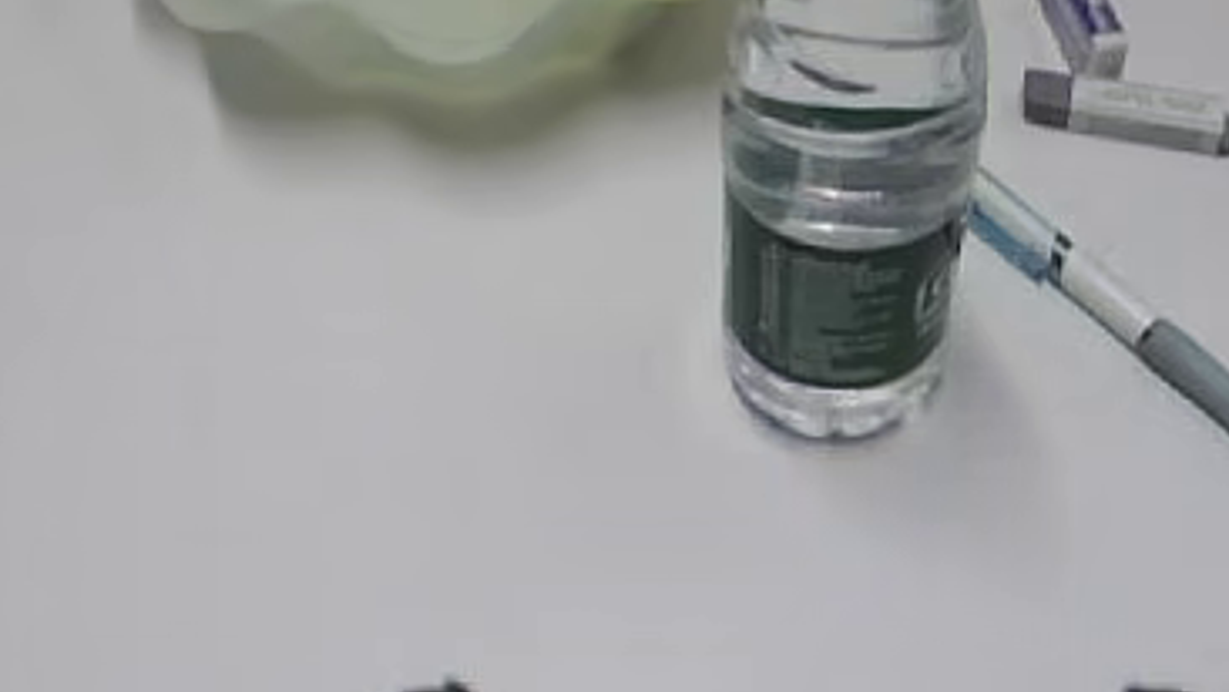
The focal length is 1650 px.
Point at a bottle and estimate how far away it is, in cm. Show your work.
Location: (844, 159)
Opposite edges: (723, 102), (985, 102)
Size in pixels = 985 - 723 = 262 px
Real size ≈ 5.5 cm
Depth = focal length * real size / size in pixels = 1650 * 5.5 / 262 = 34.6 cm
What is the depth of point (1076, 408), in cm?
43.2
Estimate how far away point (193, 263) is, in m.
0.459
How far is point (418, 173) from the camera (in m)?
0.482
